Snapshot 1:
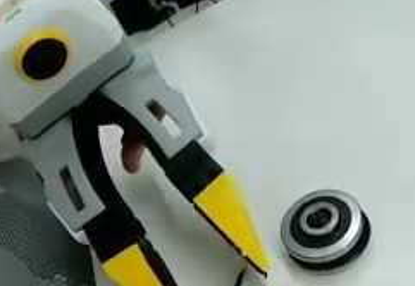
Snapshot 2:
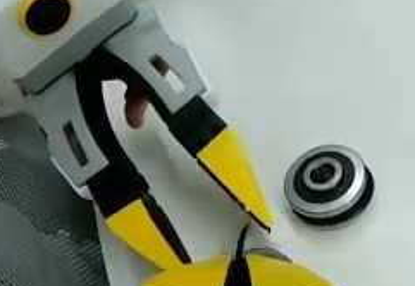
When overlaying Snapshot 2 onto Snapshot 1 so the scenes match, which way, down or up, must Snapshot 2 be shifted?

down

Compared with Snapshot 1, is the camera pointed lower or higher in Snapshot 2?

lower

